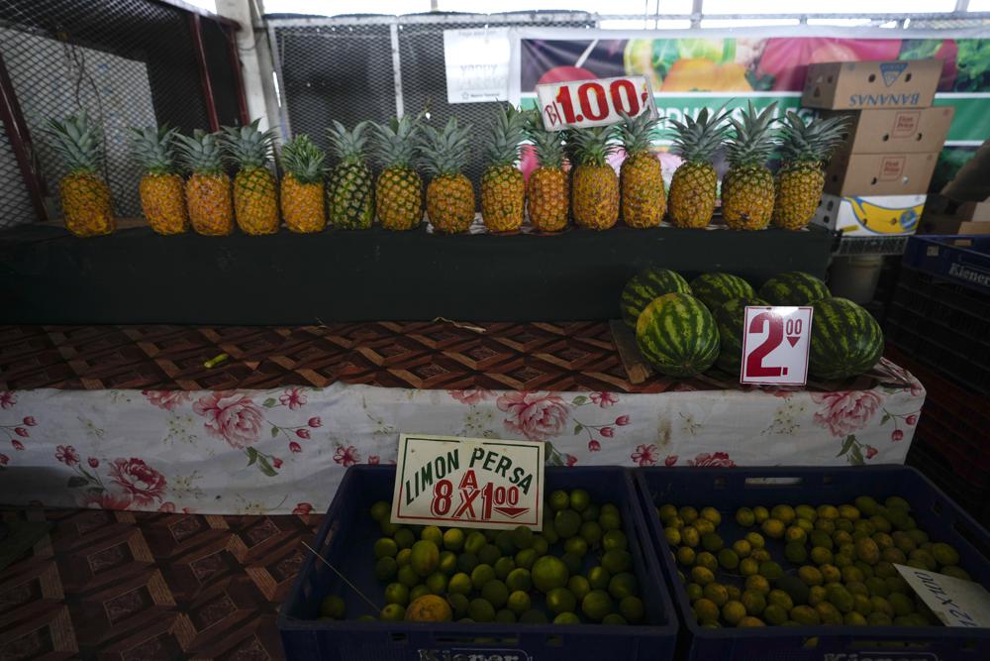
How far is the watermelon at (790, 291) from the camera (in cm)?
199.4
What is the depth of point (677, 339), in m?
1.766
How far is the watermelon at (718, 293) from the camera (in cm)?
206.1
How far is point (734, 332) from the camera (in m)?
1.836
